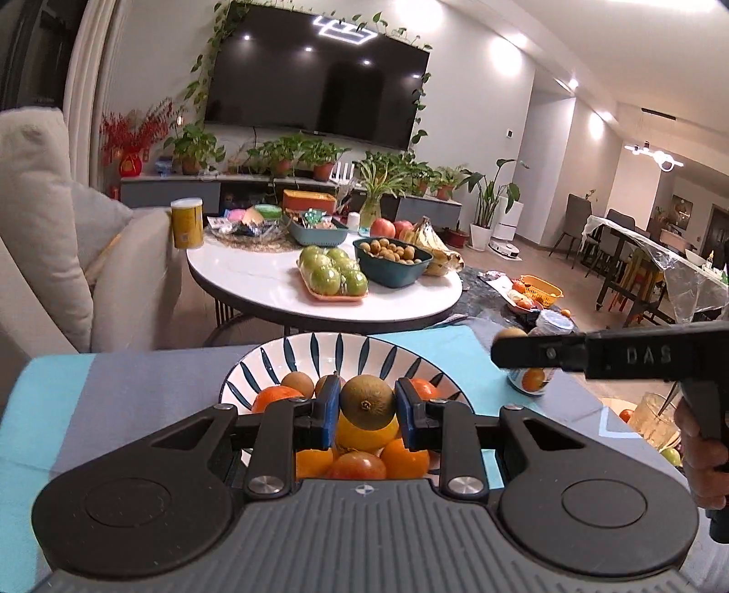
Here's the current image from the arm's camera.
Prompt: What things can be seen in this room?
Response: There is a gripper, a plate of fruit, a round table with more fruit, a sofa, potted plants and a large wall-mounted screen.

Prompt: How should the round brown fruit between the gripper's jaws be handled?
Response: Grip it gently so it isn't crushed.

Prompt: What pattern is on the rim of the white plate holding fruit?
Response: The rim has dark blue stripes running outward toward the edge.

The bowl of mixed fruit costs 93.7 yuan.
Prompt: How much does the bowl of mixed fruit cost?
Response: 93.7 yuan

Prompt: Find the real distance, not the image one, between the brown kiwi-like fruit @ (367, 402) and the round white table @ (273, 292). Reply in plain English.
Response: About 0.583m.

Prompt: What distance separates point (256, 368) from the camera? Reply in plain English.
Response: I'd say 0.254m.

